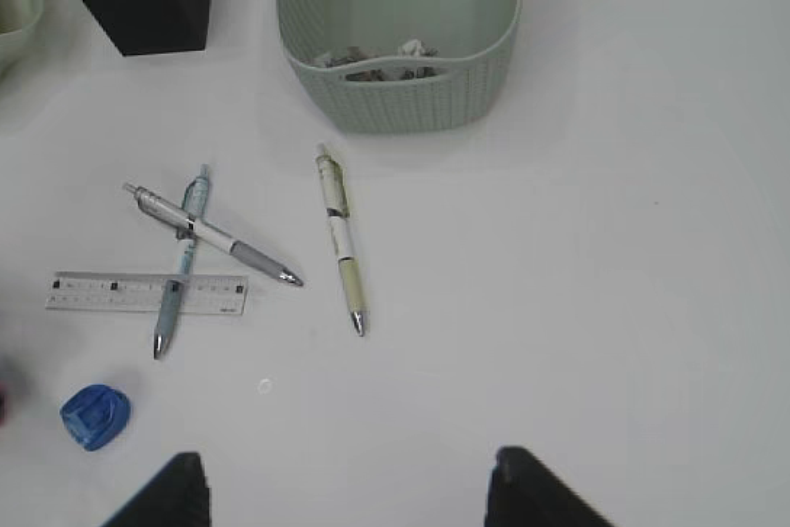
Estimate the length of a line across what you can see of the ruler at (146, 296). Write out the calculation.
Physical size ≈ 2.7 cm
Opposite edges: (146, 311), (147, 275)
Size in the image = √((147 - 146)² + (311 - 275)²) = 36 px
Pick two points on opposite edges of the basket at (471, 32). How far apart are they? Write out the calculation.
Physical size ≈ 13.3 cm
Opposite edges: (294, 66), (507, 66)
Size in the image = 507 - 294 = 213 px
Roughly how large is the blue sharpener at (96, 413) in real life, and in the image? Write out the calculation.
Physical size ≈ 4.2 cm
Opposite edges: (71, 435), (121, 393)
Size in the image = √((121 - 71)² + (435 - 393)²) = 65 px
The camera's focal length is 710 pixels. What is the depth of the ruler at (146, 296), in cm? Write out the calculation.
Distance = focal length · physical size / size in the image = 710 · 2.7 / 36 = 53.3 cm
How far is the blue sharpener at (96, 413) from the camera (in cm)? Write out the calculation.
Distance = focal length · physical size / size in the image = 710 · 4.2 / 65 = 45.9 cm
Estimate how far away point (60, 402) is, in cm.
50.5
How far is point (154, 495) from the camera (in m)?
0.100
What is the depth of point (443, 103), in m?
0.466
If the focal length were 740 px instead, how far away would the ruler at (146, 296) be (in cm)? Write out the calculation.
Distance = focal length · physical size / size in the image = 740 · 2.7 / 36 = 55.5 cm
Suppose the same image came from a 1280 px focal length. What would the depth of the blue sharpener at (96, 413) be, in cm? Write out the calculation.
Distance = focal length · physical size / size in the image = 1280 · 4.2 / 65 = 82.7 cm
